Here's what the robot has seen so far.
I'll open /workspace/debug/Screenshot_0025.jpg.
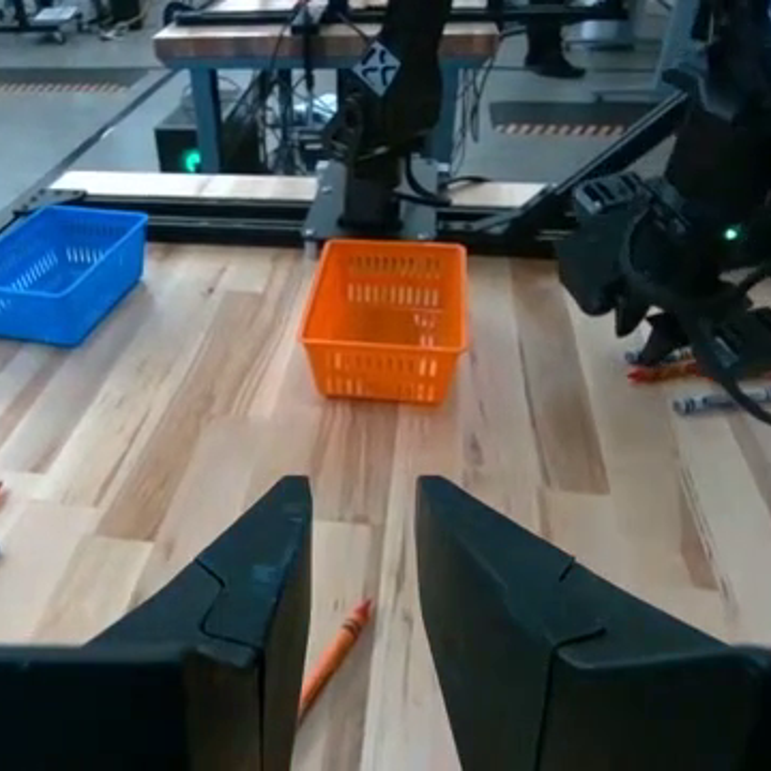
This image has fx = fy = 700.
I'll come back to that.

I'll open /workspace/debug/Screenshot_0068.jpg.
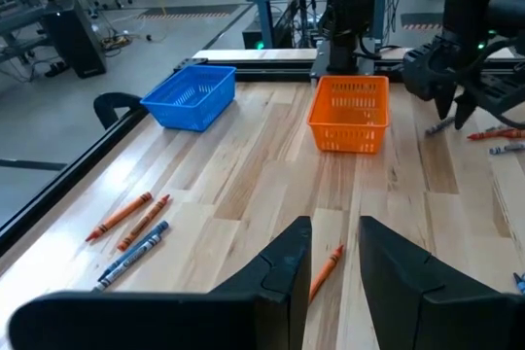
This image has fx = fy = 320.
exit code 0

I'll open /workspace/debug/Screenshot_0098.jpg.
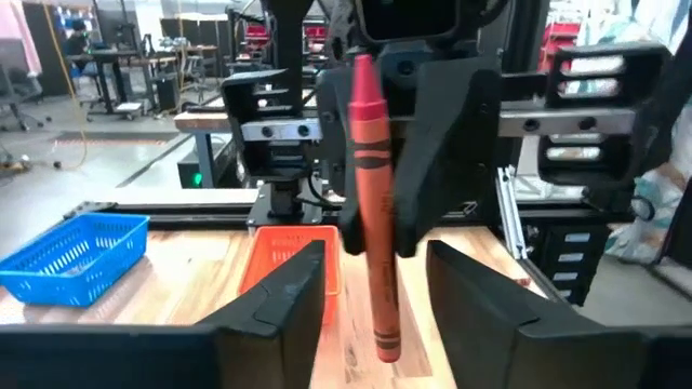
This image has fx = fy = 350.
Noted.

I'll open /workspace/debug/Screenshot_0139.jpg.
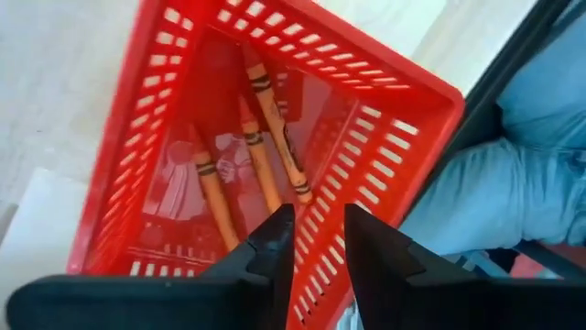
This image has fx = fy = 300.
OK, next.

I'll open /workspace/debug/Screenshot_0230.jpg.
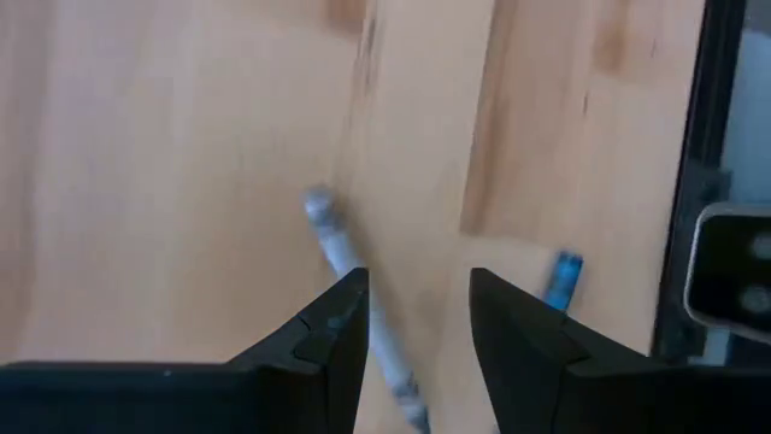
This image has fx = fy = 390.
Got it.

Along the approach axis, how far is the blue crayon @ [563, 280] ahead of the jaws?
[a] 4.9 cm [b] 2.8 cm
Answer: b
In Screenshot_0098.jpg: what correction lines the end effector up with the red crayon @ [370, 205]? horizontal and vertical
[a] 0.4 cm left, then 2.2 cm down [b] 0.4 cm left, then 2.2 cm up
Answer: b
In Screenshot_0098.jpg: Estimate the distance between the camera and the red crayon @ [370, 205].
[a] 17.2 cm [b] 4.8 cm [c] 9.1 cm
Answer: c
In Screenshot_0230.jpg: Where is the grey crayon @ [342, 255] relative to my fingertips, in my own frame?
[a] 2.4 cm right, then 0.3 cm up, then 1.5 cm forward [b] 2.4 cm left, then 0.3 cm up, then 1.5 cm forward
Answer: b
